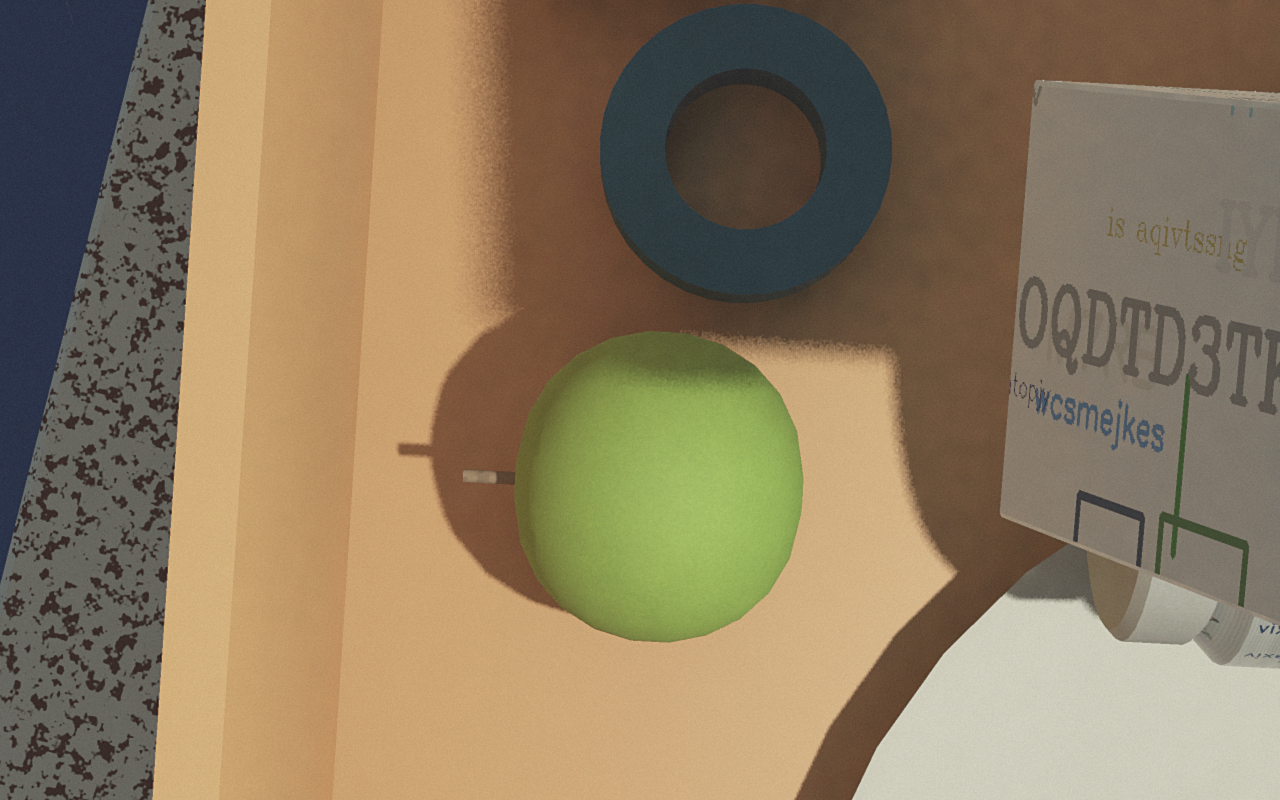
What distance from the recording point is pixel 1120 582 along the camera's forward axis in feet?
1.689

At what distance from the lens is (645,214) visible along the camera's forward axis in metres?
0.572

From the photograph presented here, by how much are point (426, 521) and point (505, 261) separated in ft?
0.181

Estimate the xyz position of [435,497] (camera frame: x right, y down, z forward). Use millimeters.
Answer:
(-41, 20, 588)

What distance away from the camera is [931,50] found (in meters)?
0.593

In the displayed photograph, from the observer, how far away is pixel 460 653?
586 millimetres

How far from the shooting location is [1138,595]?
501mm

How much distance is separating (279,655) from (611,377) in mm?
92

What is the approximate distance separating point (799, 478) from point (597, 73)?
0.329 feet

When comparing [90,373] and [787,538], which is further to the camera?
[90,373]

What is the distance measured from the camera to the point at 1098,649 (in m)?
0.572

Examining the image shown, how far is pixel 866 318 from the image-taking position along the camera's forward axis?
0.590 m

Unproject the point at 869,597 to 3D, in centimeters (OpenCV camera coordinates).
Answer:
(4.6, 4.0, 58.7)

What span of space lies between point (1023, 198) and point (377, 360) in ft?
0.445

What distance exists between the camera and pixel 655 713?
0.586m

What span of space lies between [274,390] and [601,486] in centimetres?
9.2

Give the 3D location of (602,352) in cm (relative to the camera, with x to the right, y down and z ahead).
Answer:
(-0.7, -0.9, 54.8)

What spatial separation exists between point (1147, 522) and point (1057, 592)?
0.606 ft

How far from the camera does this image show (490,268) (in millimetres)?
591
